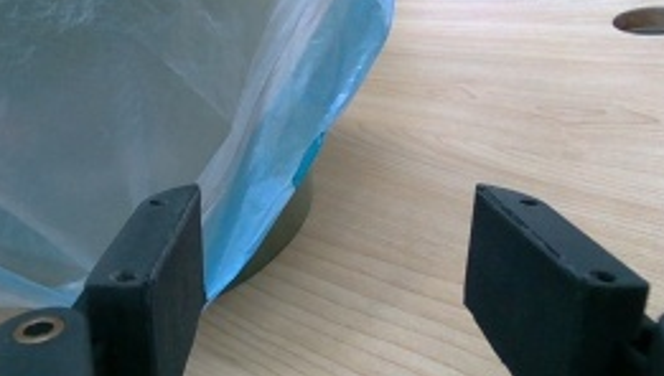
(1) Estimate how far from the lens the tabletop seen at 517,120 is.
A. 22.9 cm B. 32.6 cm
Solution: B
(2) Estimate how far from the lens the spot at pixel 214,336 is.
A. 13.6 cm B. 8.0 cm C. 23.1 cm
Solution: C
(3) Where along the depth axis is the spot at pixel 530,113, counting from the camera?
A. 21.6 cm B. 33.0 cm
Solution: B
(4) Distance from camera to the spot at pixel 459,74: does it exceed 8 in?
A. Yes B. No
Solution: A
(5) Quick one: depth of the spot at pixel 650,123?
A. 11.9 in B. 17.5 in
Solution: A
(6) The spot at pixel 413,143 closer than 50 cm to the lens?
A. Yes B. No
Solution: A
